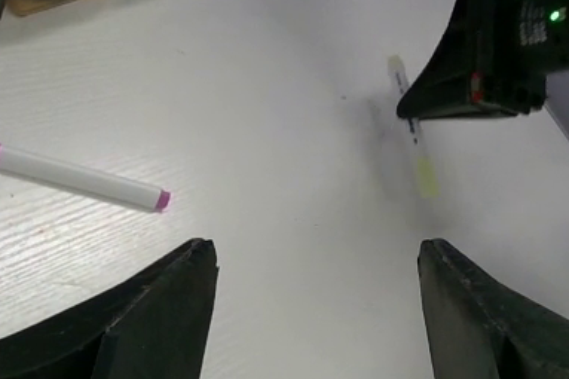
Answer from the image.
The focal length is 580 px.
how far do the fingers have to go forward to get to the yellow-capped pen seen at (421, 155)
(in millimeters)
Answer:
The yellow-capped pen seen at (421, 155): 261 millimeters.
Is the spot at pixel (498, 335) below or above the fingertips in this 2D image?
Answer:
In the 2D image, the spot at pixel (498, 335) is below the fingertips.
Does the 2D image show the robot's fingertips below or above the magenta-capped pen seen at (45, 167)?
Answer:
In the 2D image, the robot's fingertips are below the magenta-capped pen seen at (45, 167).
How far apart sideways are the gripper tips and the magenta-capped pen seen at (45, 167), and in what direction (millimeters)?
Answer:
That's 151 millimeters to the left.
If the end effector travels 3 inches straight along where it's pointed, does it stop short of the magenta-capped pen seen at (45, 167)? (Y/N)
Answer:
Y
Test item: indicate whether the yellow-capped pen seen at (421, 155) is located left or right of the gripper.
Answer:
My answer: right.
